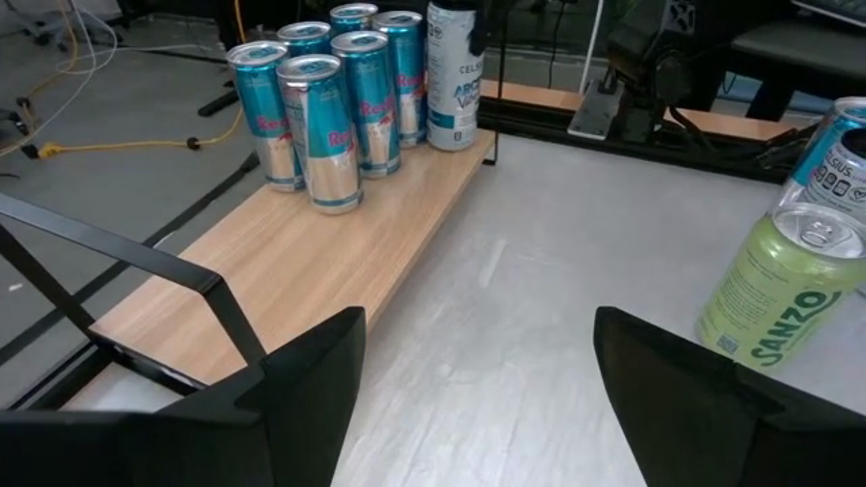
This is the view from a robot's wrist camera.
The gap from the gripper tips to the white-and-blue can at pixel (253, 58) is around 34.8 cm.
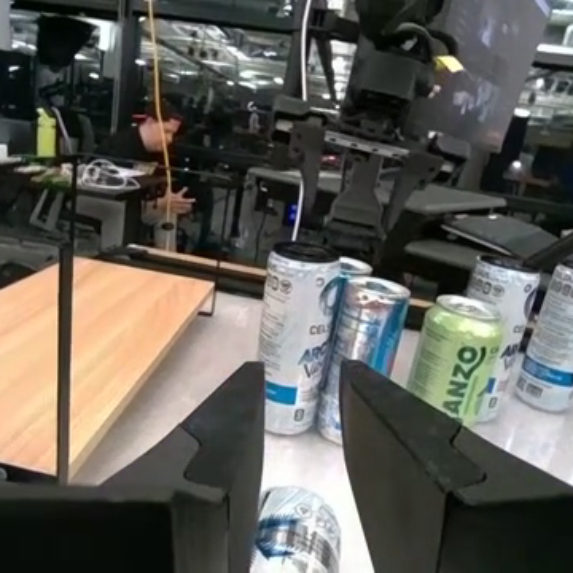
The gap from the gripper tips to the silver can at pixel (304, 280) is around 27.5 cm.
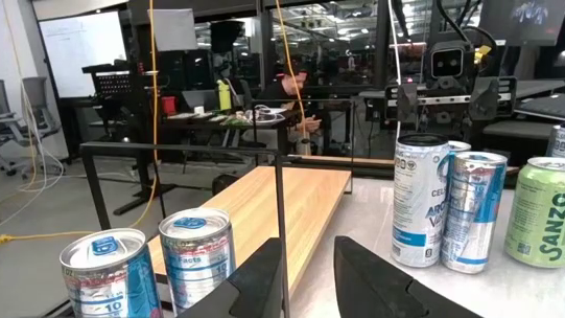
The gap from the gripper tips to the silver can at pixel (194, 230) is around 14.5 cm.
